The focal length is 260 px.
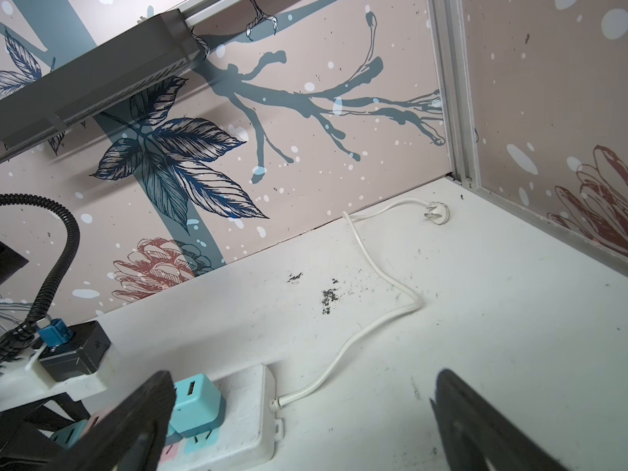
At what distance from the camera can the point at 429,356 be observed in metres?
0.263

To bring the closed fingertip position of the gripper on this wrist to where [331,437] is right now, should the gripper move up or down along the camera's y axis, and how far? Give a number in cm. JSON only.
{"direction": "down", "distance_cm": 11.8}

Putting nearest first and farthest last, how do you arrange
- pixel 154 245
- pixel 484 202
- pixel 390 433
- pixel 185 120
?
pixel 390 433 < pixel 484 202 < pixel 185 120 < pixel 154 245

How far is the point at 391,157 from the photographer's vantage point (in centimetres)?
56.9

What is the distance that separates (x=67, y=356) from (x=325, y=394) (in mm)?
218

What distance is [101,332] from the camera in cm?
21.4

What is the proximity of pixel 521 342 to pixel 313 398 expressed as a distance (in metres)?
0.199

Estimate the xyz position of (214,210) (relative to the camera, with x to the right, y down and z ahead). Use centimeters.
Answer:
(-22.9, -5.5, 59.4)

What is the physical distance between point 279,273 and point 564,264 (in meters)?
0.382

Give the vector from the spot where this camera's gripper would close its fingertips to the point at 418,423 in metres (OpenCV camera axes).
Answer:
(0.089, 0.095, 0.127)

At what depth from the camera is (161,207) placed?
583 mm

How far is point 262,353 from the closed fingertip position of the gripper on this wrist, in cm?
27.2

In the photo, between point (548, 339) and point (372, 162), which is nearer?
point (548, 339)

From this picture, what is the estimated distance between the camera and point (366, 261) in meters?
0.418

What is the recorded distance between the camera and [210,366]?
0.356 meters

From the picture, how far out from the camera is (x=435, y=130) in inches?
21.69

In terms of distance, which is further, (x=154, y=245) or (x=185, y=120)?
(x=154, y=245)

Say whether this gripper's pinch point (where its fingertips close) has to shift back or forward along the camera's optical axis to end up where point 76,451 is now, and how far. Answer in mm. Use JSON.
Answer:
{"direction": "back", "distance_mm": 36}

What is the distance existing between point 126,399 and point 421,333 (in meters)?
0.274

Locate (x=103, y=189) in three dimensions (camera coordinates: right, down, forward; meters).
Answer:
(-0.460, -0.094, 0.558)

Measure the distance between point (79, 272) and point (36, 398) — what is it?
0.573m

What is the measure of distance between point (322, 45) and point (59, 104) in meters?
0.417

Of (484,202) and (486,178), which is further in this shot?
(486,178)

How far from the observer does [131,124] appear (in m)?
0.512

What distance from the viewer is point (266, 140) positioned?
54.3 centimetres

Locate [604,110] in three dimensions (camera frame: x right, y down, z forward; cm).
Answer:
(29.3, -11.9, 27.7)

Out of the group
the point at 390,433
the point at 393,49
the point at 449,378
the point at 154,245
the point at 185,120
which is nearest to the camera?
the point at 449,378
